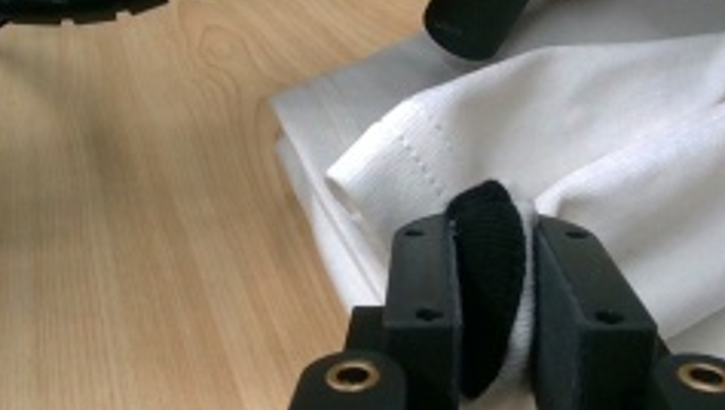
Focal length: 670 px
What distance is the spot at 209,206 from the camera at?
A. 12.3 cm B. 24.0 cm C. 46.8 cm
B. 24.0 cm
What distance is the spot at 163,344 from the camera at?
A. 12.0 cm B. 19.5 cm C. 7.4 cm
B. 19.5 cm
What distance is the spot at 393,203 from the camera at?
A. 7.1 cm B. 10.2 cm
B. 10.2 cm
What distance is the spot at 350,87 from the camera at?
A. 11.4 cm B. 20.1 cm C. 35.8 cm
B. 20.1 cm
What distance is the spot at 702,111 from the camera at?
A. 27.9 cm B. 18.4 cm C. 12.1 cm
C. 12.1 cm
What distance is the spot at 191,172 from the camera at?
A. 51.6 cm B. 36.6 cm C. 26.0 cm
C. 26.0 cm
